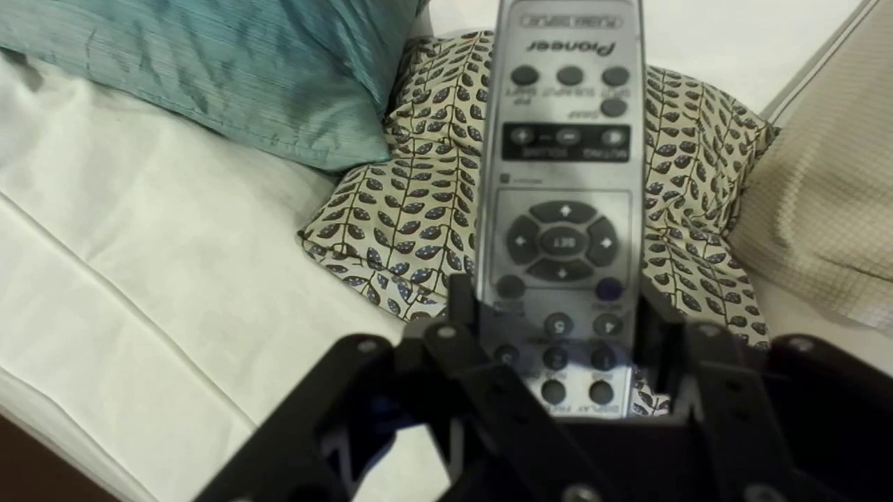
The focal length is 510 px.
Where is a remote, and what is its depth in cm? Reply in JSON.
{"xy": [565, 175], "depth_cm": 14.3}
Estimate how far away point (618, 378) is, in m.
0.143
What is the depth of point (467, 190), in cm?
48.4
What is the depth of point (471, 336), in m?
0.122
